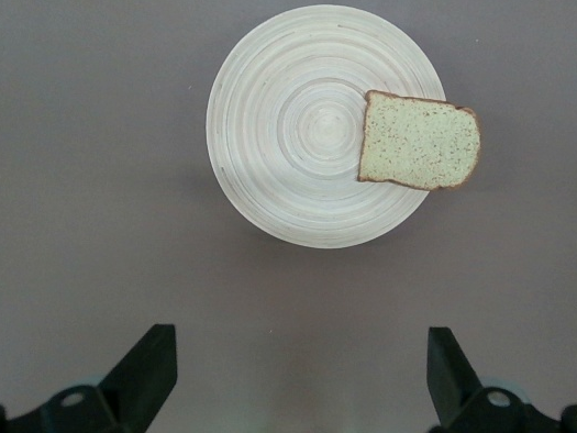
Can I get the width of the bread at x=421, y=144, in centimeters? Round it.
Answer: 14 centimeters.
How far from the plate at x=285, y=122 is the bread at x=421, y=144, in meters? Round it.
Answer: 0.17 meters.
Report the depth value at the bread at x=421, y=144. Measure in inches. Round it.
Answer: 20 inches.
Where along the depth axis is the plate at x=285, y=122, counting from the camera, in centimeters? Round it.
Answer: 55 centimeters.
